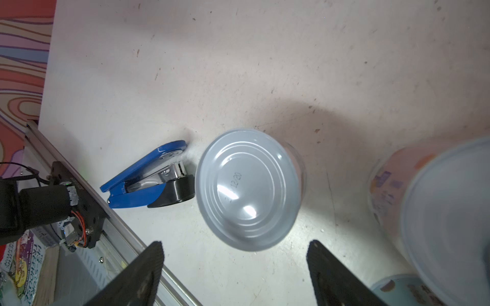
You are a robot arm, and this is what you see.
Q1. Under 9 cm from my fingertips to the blue stapler @ <148, 182>? Yes or no?
A1. No.

